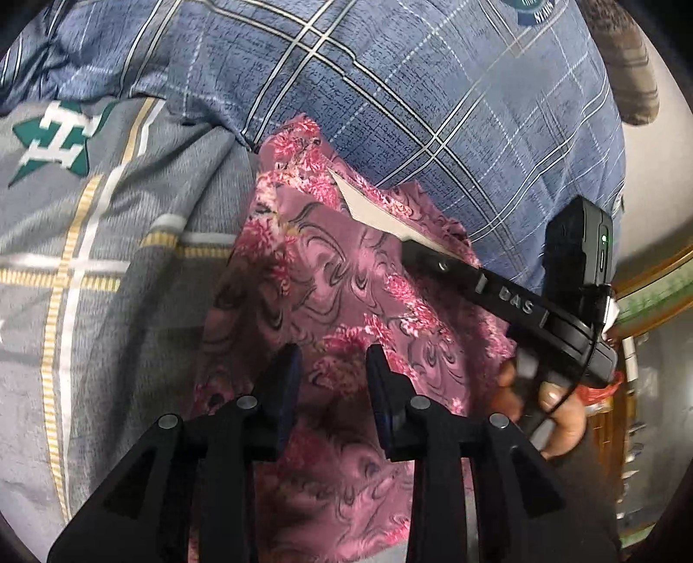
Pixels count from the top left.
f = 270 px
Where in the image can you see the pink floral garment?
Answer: (329, 286)
